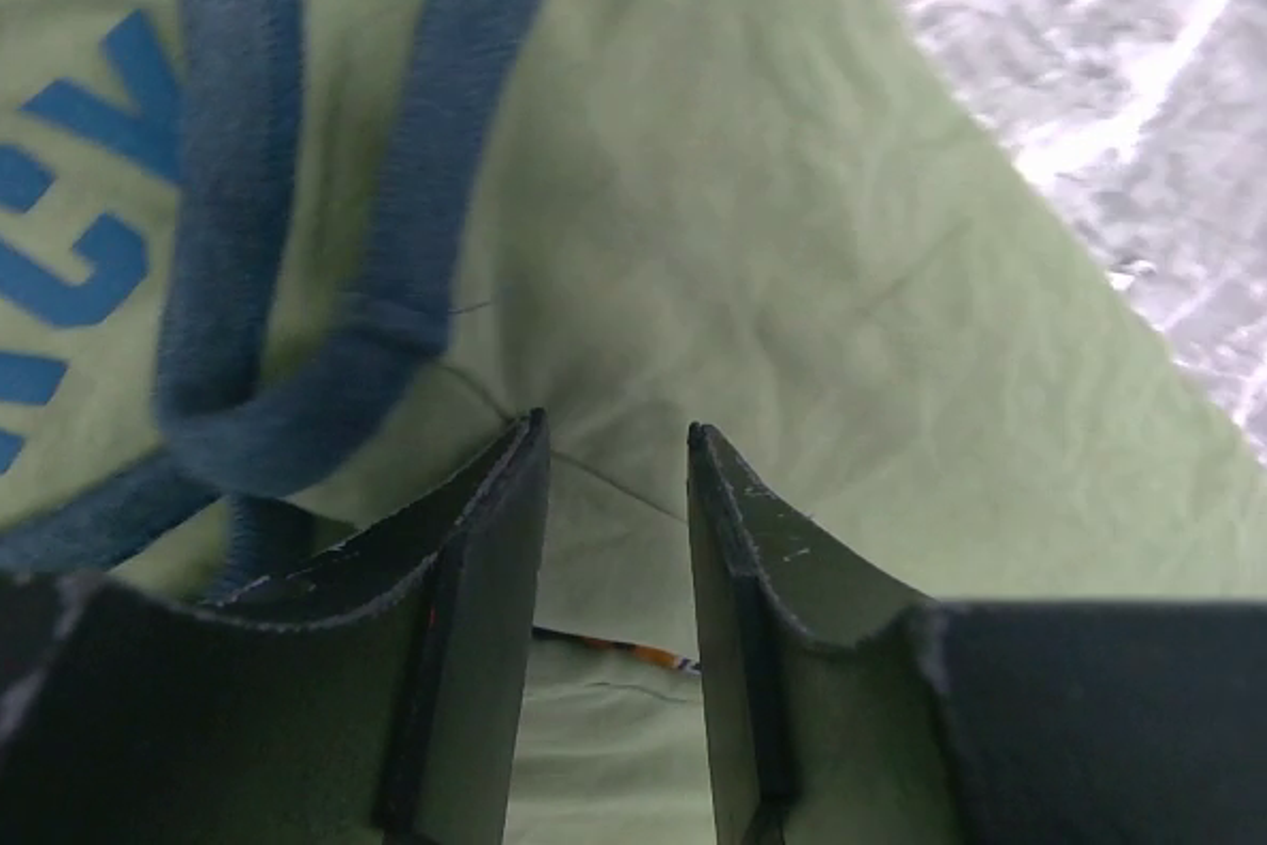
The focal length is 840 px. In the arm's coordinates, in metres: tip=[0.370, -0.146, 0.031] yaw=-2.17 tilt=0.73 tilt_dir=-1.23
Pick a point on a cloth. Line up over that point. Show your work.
Cloth: pixel (745, 225)
Spot straight below the gripper: (588, 412)
Offset right in the image ~ 0.033 m
Offset up in the image ~ 0.033 m
Image right, in the arm's axes = (cos(yaw), sin(yaw)) = (cos(-2.17), sin(-2.17)) = (-0.564, -0.826)
Image up, in the arm's axes = (-sin(yaw), cos(yaw)) = (0.826, -0.564)
Move = offset right * image right + offset up * image up = 0.033 * (-0.564, -0.826) + 0.033 * (0.826, -0.564) = (0.009, -0.046) m
New position = tip + move = (0.370, -0.146) + (0.009, -0.046) = (0.379, -0.192) m
Distance to move = sqrt(0.009**2 + (-0.046)**2) = 0.047 m
Already lined up (within 0.02 m)? 0.047 >= 0.02, so no
